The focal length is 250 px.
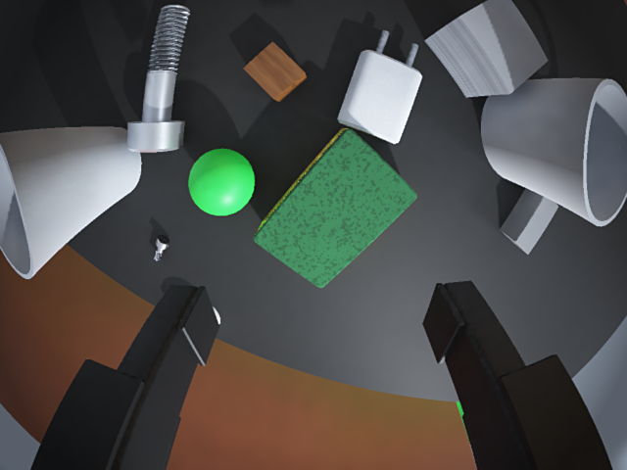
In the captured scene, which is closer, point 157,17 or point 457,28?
point 457,28

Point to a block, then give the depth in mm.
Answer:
(275, 71), 111 mm

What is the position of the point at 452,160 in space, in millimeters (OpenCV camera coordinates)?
(94, -51, 145)

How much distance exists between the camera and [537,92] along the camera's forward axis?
7.8 centimetres

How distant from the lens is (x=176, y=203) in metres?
0.165

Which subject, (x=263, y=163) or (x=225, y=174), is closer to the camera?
(x=225, y=174)

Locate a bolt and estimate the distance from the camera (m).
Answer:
[161,244], 0.168 m

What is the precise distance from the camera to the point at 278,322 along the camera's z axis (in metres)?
0.211

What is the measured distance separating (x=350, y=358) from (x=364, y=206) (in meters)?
0.175

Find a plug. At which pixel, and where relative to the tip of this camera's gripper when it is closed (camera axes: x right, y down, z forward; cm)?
[381, 93], offset (3.4, -10.3, 3.2)

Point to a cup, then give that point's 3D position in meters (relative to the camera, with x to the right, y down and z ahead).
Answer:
[62,190], at (-0.124, -0.022, 0.075)

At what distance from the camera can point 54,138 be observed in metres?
0.070

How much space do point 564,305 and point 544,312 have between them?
0.168 ft

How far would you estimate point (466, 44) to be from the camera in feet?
0.270

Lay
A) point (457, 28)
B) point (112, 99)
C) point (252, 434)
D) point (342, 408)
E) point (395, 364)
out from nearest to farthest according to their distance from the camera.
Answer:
1. point (457, 28)
2. point (112, 99)
3. point (395, 364)
4. point (252, 434)
5. point (342, 408)

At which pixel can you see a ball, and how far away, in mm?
(221, 182), 119 mm

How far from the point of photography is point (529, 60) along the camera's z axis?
7.2 centimetres

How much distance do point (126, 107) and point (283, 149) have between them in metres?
0.131

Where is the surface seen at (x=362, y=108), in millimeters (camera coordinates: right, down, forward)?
(27, -68, 119)

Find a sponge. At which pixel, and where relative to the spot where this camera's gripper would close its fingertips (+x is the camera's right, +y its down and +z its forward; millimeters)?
[334, 210], offset (9, -40, 52)

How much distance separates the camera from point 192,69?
0.123 meters

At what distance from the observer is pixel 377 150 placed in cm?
14.6

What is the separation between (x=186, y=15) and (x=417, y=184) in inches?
7.40
